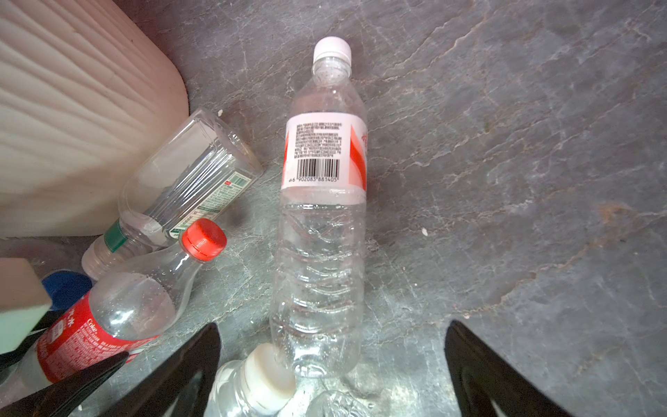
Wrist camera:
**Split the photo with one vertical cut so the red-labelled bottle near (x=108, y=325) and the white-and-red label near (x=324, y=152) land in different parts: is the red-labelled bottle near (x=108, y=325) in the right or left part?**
left

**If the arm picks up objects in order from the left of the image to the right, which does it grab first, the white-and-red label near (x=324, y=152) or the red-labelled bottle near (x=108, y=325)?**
the red-labelled bottle

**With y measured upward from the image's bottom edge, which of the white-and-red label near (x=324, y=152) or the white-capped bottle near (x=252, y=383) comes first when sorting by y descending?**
the white-and-red label

